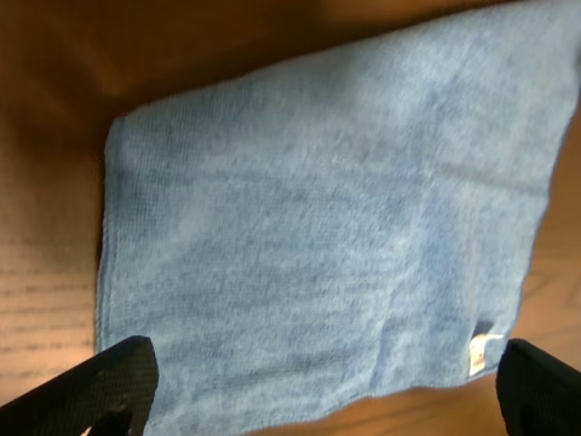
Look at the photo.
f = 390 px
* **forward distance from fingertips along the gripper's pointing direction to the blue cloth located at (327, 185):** 10.6 cm
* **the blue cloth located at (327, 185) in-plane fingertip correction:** right: 0.2 cm, up: 0.3 cm
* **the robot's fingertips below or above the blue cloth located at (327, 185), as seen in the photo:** below
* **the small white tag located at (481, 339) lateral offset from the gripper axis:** right: 12.1 cm
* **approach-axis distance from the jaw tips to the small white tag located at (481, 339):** 15.9 cm
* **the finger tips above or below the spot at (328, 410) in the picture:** above
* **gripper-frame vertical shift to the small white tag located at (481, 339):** down: 14.3 cm
